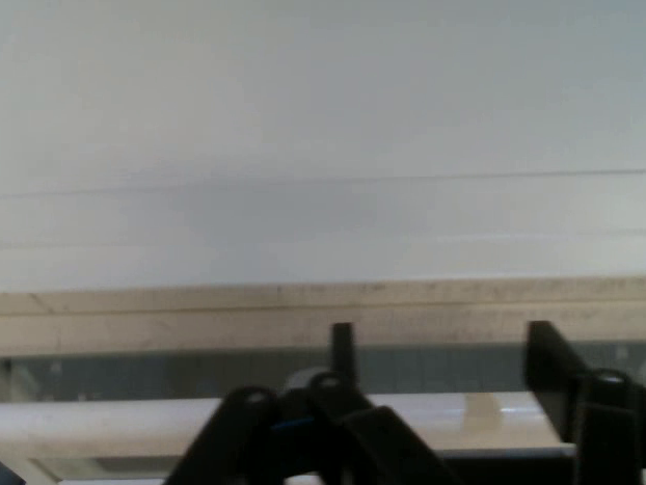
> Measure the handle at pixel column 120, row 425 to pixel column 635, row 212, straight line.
9.1in.
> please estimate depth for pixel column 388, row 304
10.6in.
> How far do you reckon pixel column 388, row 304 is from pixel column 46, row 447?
5.7in.
